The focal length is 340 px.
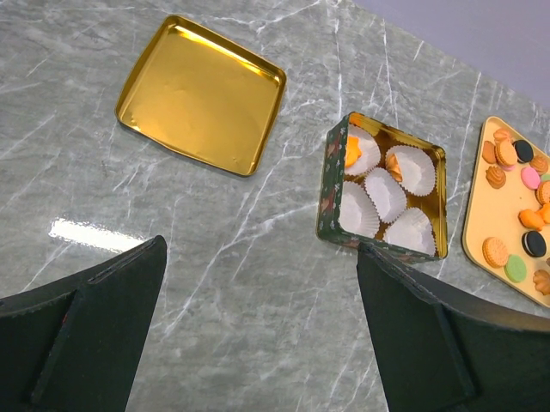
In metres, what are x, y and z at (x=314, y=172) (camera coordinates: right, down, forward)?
(0.055, -0.049, 0.460)

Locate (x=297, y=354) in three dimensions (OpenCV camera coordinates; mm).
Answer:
(28, 169, 385)

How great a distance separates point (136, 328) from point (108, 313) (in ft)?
0.075

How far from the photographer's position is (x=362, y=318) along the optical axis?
0.428 m

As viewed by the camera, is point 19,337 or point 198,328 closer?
point 19,337

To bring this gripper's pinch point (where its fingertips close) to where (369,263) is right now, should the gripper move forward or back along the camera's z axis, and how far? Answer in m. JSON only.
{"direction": "back", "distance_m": 0.019}

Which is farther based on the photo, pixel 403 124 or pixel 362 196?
pixel 403 124

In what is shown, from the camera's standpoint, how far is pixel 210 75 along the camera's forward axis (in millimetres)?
438

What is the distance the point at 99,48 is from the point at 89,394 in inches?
16.48

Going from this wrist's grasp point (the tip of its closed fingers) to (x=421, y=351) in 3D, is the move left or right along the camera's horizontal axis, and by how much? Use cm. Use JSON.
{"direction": "right", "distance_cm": 4.4}

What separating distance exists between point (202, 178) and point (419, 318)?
34.2 cm

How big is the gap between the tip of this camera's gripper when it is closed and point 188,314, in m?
0.240

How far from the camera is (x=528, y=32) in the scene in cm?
59.1

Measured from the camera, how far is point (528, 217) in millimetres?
584

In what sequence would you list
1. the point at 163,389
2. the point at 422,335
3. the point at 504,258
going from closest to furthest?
the point at 422,335 < the point at 163,389 < the point at 504,258

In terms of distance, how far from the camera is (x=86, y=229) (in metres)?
0.339

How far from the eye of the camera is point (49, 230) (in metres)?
0.327

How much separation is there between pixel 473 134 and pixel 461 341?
0.659m

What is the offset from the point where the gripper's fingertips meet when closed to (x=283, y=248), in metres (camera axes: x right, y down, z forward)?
(0.017, 0.032, 0.264)

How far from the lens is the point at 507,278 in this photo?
0.540 metres

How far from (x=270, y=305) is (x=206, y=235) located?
10.9 centimetres

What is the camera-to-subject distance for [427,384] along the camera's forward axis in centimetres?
8.1

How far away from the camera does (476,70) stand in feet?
2.207

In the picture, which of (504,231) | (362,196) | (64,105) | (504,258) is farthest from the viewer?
(504,231)

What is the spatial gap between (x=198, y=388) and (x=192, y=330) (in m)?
0.057

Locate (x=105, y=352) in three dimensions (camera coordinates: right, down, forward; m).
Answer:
(-0.049, 0.042, 0.097)

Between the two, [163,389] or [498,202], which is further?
[498,202]
